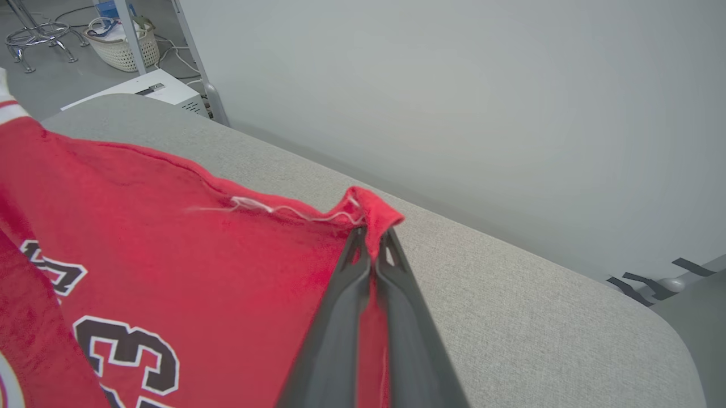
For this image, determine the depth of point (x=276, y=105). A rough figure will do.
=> approximately 71 cm
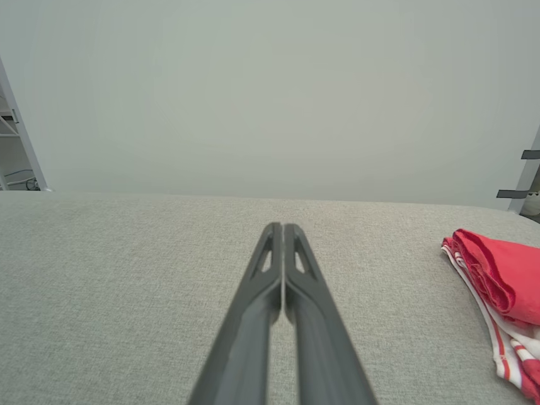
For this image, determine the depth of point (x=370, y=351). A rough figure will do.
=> approximately 24 cm
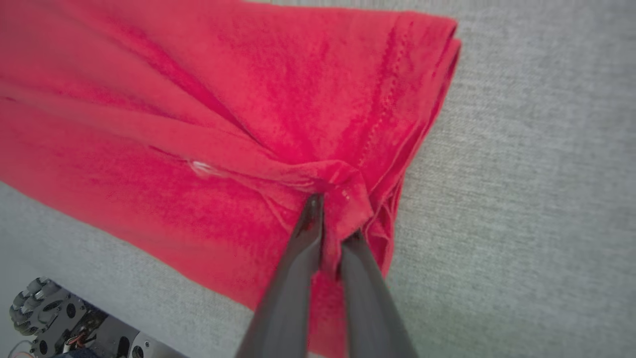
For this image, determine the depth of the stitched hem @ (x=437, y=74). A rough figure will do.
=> approximately 9 cm
